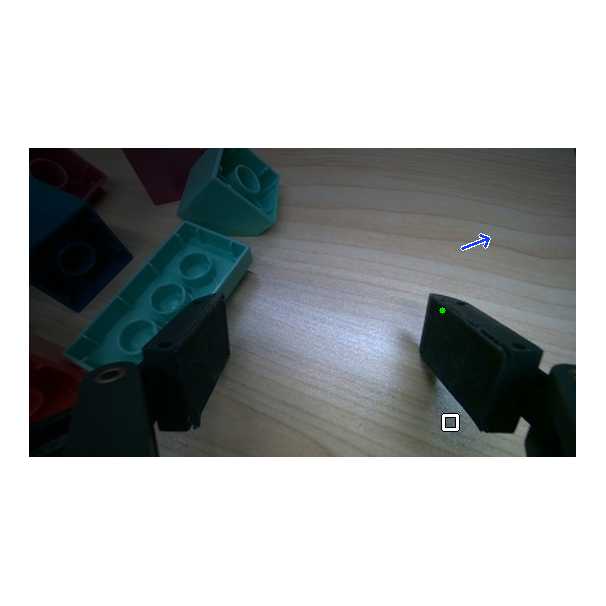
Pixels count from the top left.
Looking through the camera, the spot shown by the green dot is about 8.0 centimeters away.
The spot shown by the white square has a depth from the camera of 9.2 centimeters.
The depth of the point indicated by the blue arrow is 12.9 centimeters.
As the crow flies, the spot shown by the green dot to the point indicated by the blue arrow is 7.4 centimeters.
